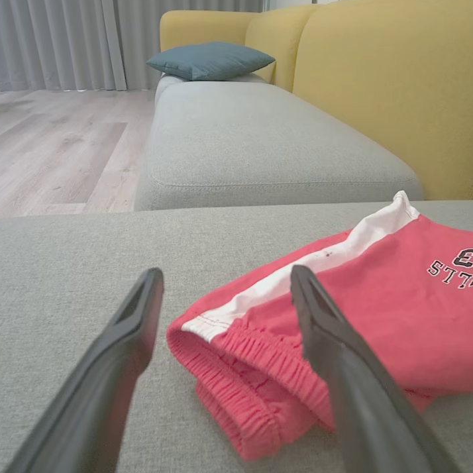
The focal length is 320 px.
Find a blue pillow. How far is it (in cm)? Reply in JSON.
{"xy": [214, 61], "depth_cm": 148.7}
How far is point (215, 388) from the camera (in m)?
0.165
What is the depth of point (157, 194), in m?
0.570
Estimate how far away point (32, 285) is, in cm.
27.4
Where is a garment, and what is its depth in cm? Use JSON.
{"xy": [453, 298], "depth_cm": 23.4}
